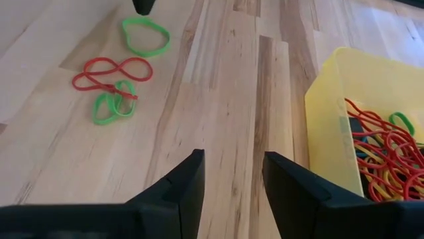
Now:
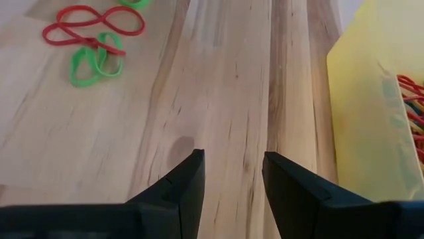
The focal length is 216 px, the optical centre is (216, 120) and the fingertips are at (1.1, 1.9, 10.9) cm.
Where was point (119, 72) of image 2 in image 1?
[131, 113]
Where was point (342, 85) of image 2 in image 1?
[315, 121]
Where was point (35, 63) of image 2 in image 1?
[65, 105]
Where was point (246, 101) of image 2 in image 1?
[235, 135]
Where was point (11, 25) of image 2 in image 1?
[48, 75]
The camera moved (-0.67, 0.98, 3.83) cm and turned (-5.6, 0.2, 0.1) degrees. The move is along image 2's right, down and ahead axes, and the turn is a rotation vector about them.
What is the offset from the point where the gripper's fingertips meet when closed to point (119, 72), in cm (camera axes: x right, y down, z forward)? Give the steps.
Match in image 1: (131, 113)
Lens distortion: small
Corrected for the turn = (131, 113) rotated by (5.6, -0.2, -0.1) degrees = (129, 92)
Parallax in y = 92 − 72 = 20 px
Pixels from centre = 92 − 120 = -28 px
Depth = (focal length × move down − pixels from centre × move ahead) ÷ parallax = (216 × 0.98 − (-28) × 3.83) ÷ 20 = (211.68 − (-107.24)) ÷ 20 = 318.92 ÷ 20 = 15.9 cm
Right of the camera = (x − centre x) × depth ÷ focal length = (119 − 216) × 15.9 ÷ 216 = -7.1 cm
Down from the camera = (y − centre y) × depth ÷ focal length = (72 − 120) × 15.9 ÷ 216 = -3.5 cm
From the fingertips = (right, down, depth) − fingertips = (-7.1, -3.5, 15.9) − (1.1, 1.9, 10.9) = (-8.2, -5.4, 5.0) cm
Would the fingertips close on that exact spot? no
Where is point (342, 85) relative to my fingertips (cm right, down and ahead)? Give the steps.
Match in image 1: (315, 121)
Lens distortion: small
Corrected for the turn = (315, 121) rotated by (5.6, -0.2, -0.1) degrees = (315, 100)
Parallax in x = 315 − 342 = -27 px
Pixels from centre = 315 − 216 = 99 px
Depth = (focal length × move right − pixels from centre × move ahead) ÷ parallax = (216 × (-0.67) − 99 × 3.83) ÷ (-27) = (-144.72 − 379.17) ÷ (-27) = -523.89 ÷ (-27) = 19.4 cm
Right of the camera ≈ 11.5 cm
Down from the camera ≈ -3.1 cm
From the fingertips = (right, down, depth) − fingertips = (11.5, -3.1, 19.4) − (1.1, 1.9, 10.9) = (10.4, -5.0, 8.5) cm
Would the fingertips close on that exact spot? no
